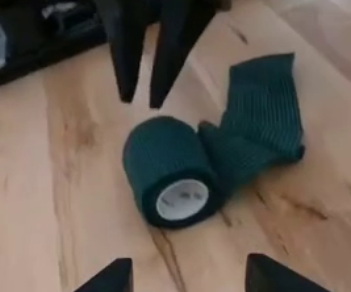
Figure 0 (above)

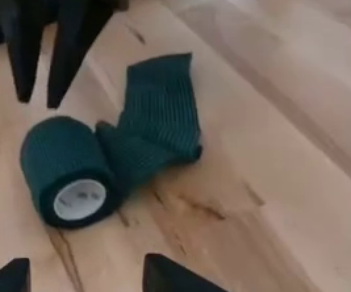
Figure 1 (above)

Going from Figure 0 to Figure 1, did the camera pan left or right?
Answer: Right.
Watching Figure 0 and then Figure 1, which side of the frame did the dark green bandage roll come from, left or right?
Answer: Right.
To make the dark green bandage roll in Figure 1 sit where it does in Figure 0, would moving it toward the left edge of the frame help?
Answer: No.
